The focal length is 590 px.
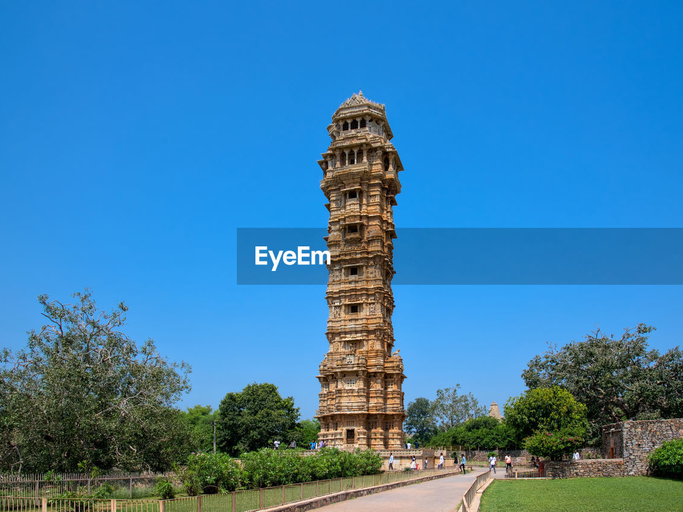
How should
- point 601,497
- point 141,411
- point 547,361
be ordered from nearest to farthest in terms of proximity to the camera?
1. point 601,497
2. point 141,411
3. point 547,361

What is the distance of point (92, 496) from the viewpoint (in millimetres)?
17194

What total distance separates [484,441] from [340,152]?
3519cm

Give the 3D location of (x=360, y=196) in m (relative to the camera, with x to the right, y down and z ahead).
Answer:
(1.61, -5.09, 51.07)

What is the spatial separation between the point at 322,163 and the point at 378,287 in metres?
13.1

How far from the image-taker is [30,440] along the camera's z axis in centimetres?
2281

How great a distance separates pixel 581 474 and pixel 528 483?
10.1 feet

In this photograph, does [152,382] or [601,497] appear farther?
[152,382]

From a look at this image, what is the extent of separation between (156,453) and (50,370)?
5857mm

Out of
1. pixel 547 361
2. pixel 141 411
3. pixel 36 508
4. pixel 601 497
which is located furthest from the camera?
pixel 547 361

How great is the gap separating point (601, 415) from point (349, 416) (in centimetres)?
1842

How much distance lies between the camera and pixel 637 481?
83.4 feet

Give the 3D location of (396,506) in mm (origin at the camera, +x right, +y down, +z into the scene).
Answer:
(1827, 8362, 19832)

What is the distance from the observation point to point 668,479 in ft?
84.1

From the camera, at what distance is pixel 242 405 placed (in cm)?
5834

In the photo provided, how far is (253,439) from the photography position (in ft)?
183

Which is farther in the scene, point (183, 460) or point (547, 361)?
point (547, 361)

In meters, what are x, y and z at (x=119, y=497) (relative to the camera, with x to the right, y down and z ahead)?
(-7.15, 7.78, 19.24)

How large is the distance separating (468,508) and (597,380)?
3023 cm

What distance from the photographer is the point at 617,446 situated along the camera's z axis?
3036cm

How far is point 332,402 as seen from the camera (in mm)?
46397

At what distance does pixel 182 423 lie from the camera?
28.2m

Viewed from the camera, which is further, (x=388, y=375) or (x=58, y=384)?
(x=388, y=375)
